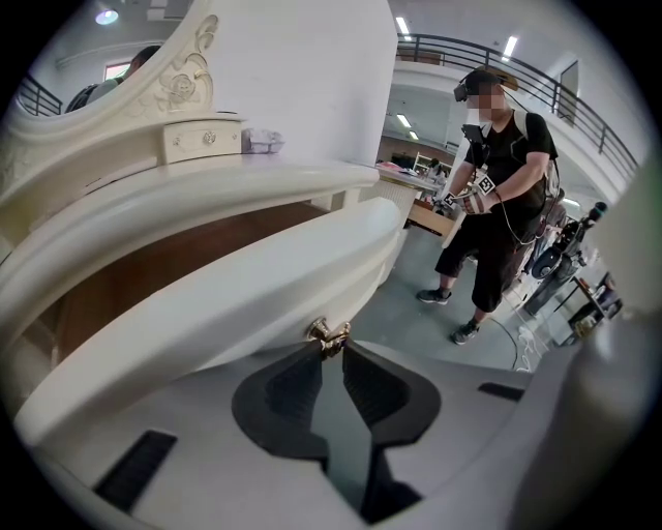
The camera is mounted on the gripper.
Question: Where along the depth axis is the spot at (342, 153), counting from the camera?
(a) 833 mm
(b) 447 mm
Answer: (a)

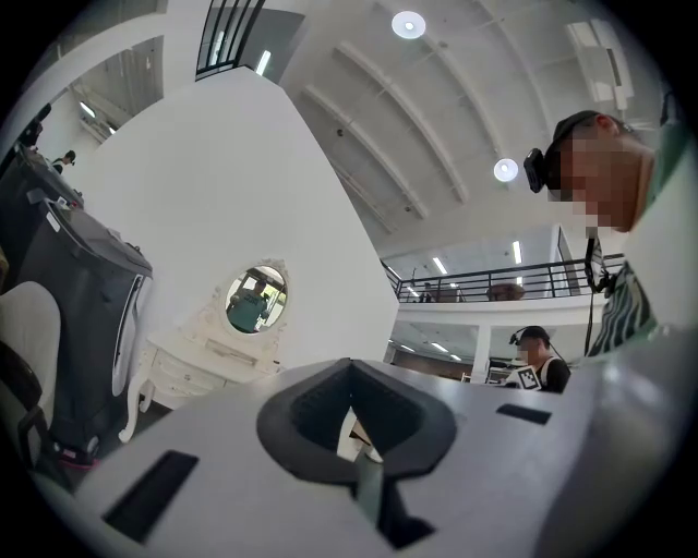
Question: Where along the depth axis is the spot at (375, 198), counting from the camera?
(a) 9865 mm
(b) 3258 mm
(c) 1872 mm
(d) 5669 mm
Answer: (d)

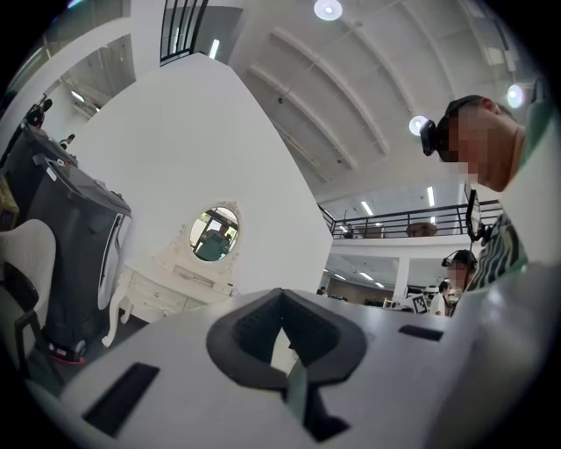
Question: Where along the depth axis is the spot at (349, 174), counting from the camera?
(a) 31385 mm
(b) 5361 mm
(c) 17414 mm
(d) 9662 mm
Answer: (b)

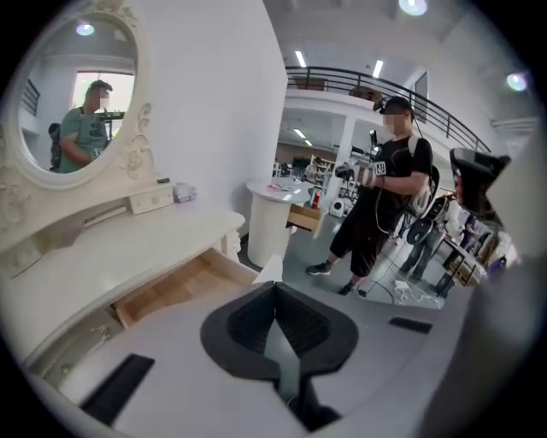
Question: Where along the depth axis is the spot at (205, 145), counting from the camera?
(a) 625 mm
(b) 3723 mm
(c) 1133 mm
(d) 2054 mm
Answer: (a)

